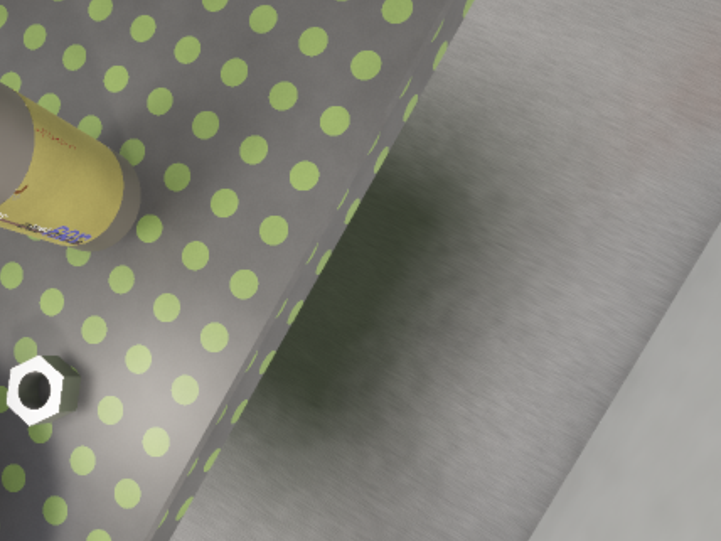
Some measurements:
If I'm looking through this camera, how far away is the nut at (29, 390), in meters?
Depth: 0.270 meters.
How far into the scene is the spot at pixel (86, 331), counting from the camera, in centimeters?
That's 27.6 centimeters.
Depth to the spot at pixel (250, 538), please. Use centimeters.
Maybe 101.2 centimeters.
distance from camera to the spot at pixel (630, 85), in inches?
Approximately 40.2 inches.
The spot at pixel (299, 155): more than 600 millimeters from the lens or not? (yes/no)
no
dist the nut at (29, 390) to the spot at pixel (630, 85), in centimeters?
Roughly 97.3 centimeters in a straight line.
